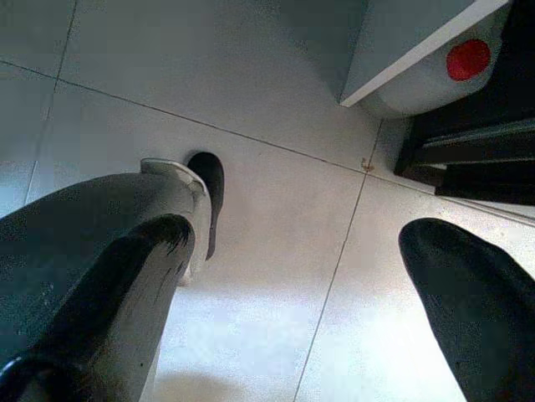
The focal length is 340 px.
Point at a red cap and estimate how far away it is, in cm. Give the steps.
Pixel: (467, 59)
Edge pixels: (459, 43), (476, 76)
Span in pixels = √((476 − 459)² + (76 − 43)²) = 37 px
True span ≈ 4.3 cm
Distance = focal length × true span / span in pixels = 340 × 4.3 / 37 = 39.5 cm
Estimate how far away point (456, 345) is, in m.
0.078
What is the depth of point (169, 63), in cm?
56.3
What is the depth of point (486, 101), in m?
0.396
